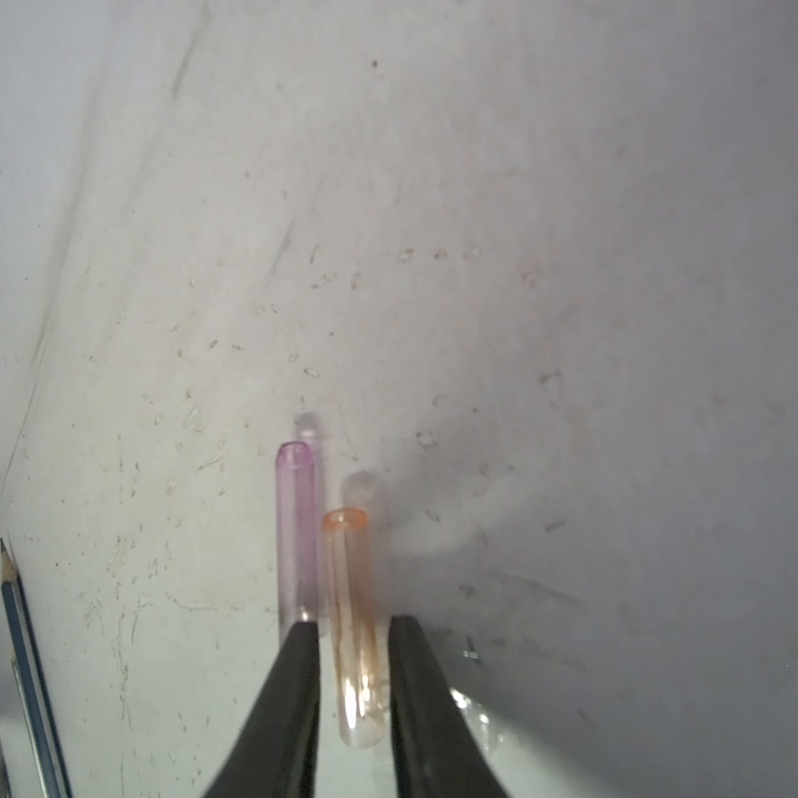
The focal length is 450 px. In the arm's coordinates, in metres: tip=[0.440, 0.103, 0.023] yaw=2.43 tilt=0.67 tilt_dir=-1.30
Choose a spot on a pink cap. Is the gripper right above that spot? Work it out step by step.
Pink cap: at (297, 526)
Going straight down, the gripper lands at: (362, 634)
Gap right in the picture ≈ -0.018 m
Gap up in the picture ≈ 0.019 m
Picture right, in the arm's axes = (cos(yaw), sin(yaw)) = (cos(2.43), sin(2.43)) = (-0.757, 0.653)
Picture up, in the arm's axes = (-sin(yaw), cos(yaw)) = (-0.653, -0.757)
Move = gap right · picture right + gap up · picture up = -0.018 · (-0.757, 0.653) + 0.019 · (-0.653, -0.757) = (0.001, -0.026) m
Goal = tip + move = (0.440, 0.103) + (0.001, -0.026) = (0.441, 0.077) m
Distance to move = √(0.001² + (-0.026)²) = 0.026 m
Lined up (within 0.02 m)? 0.026 ≥ 0.02, so no
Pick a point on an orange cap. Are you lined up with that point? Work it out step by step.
Orange cap: at (348, 567)
Going straight down, the gripper lands at: (362, 634)
Gap right in the picture ≈ -0.004 m
Gap up in the picture ≈ 0.014 m
Picture right, in the arm's axes = (cos(yaw), sin(yaw)) = (cos(2.43), sin(2.43)) = (-0.757, 0.653)
Picture up, in the arm's axes = (-sin(yaw), cos(yaw)) = (-0.653, -0.757)
Move = gap right · picture right + gap up · picture up = -0.004 · (-0.757, 0.653) + 0.014 · (-0.653, -0.757) = (-0.006, -0.013) m
Goal = tip + move = (0.440, 0.103) + (-0.006, -0.013) = (0.434, 0.090) m
Distance to move = √((-0.006)² + (-0.013)²) = 0.014 m
Lined up (within 0.02 m)? 0.014 < 0.02, so yes
